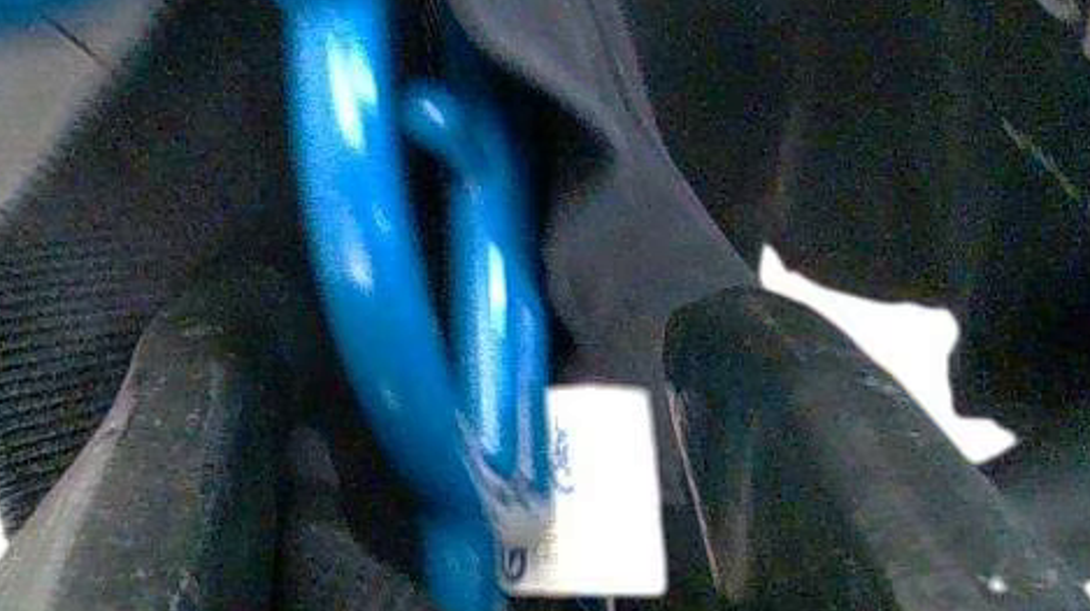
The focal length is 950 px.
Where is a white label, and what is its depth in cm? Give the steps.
Position in the image: (603, 547)
Edge pixels: (583, 386), (583, 595)
Apparent span = 595 - 386 = 209 px
Real span ~ 2.4 cm
Depth = focal length * real span / apparent span = 950 * 2.4 / 209 = 10.9 cm
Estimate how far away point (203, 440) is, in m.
0.067
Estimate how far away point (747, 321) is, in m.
0.084
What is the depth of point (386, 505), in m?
0.094
